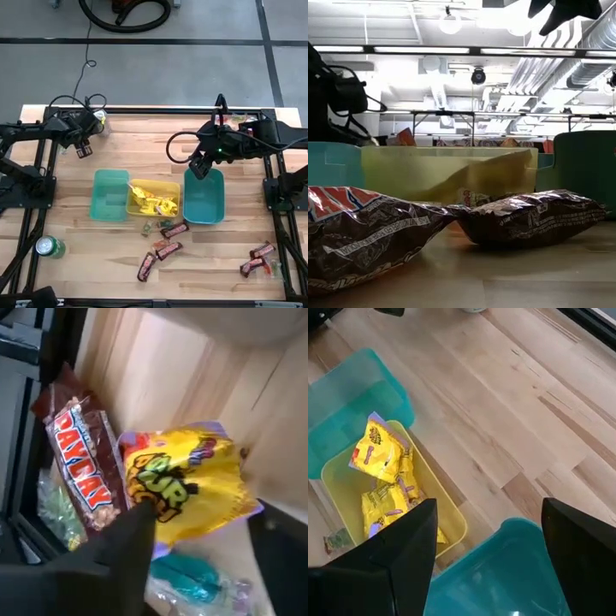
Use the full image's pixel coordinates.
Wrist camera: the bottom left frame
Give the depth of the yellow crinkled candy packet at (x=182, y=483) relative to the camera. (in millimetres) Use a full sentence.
The z-distance from the camera to the yellow crinkled candy packet at (x=182, y=483) is 101 millimetres.
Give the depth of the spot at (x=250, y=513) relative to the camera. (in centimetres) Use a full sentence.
The spot at (x=250, y=513) has a depth from the camera of 9.6 centimetres.
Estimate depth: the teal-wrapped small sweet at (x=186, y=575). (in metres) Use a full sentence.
The teal-wrapped small sweet at (x=186, y=575) sits 0.146 metres from the camera.
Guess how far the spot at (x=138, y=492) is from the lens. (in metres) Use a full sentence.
The range from the camera to the spot at (x=138, y=492) is 0.106 metres.
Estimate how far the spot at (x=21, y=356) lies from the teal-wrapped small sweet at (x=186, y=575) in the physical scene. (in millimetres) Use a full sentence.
The direct distance between the teal-wrapped small sweet at (x=186, y=575) and the spot at (x=21, y=356) works out to 147 millimetres.
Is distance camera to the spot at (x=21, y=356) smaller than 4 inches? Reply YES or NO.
NO
